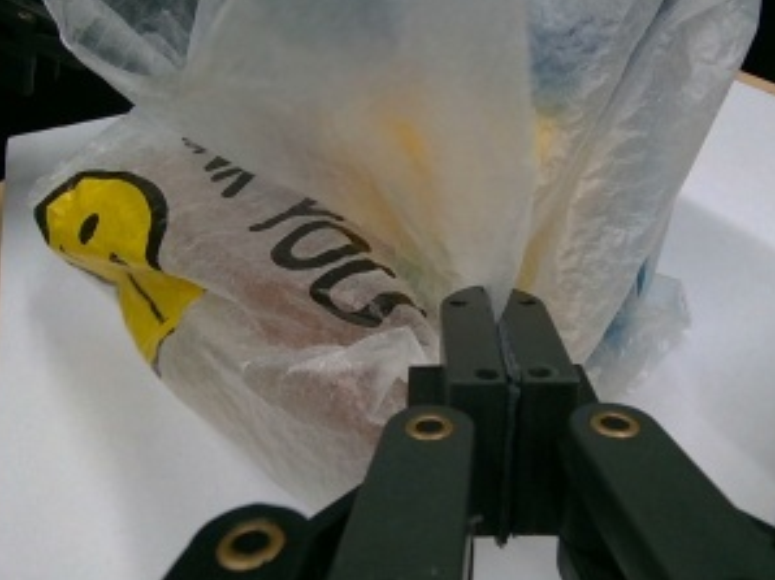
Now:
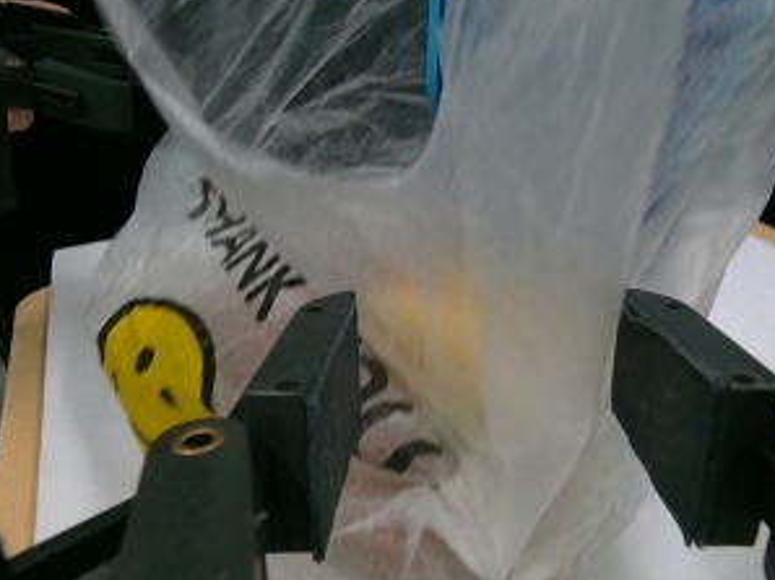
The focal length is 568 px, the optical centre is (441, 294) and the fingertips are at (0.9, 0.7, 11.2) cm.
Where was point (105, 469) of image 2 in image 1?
[64, 348]
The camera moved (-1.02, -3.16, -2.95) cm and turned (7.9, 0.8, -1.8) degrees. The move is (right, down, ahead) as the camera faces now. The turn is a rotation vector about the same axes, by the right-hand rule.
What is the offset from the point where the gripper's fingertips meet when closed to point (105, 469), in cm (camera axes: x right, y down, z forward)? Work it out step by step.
Same point in image 1: (64, 348)
Lens distortion: small
With the camera's turn undone = (64, 348) rotated by (-7.9, -0.8, 1.8) degrees = (41, 417)
Disparity in x = 41 - 105 = -64 px
Pixels from centre = 41 - 441 = -400 px
Depth = (focal length × move right - pixels from centre × move ahead) / disparity = (568 × (-1.02) - (-400) × (-2.95)) / (-64) = (-579.36 - 1180) / (-64) = -1759.36 / (-64) = 27.5 cm
Right of the camera ≈ -16.4 cm
Down from the camera ≈ 8.6 cm
Offset = (right, down, depth) - fingertips = (-16.4, 8.6, 27.5) - (0.9, 0.7, 11.2) = (-17.3, 7.9, 16.3) cm
Is that point where the fingertips would close? no
